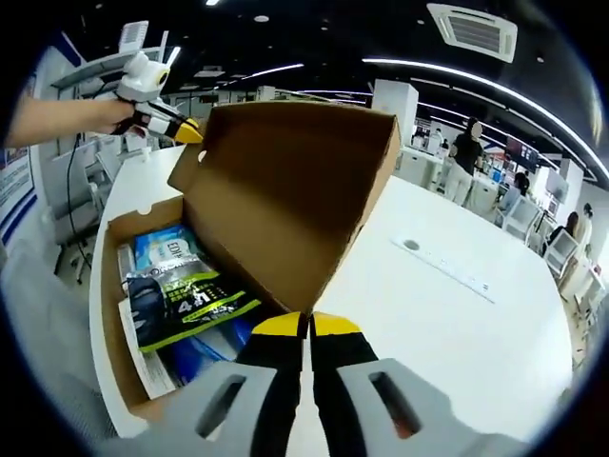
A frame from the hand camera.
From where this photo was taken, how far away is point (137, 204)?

That's 43.4 cm.

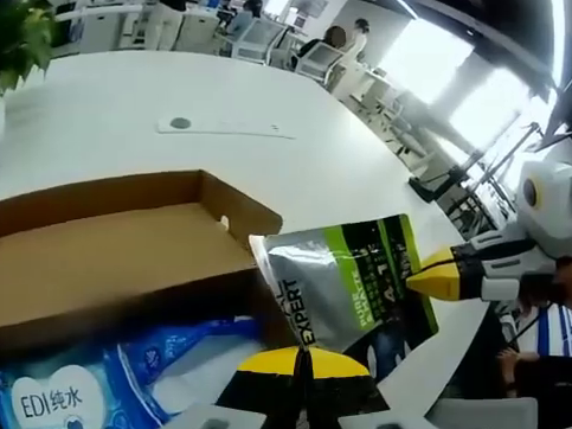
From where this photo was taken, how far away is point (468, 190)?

That's 67.6 cm.

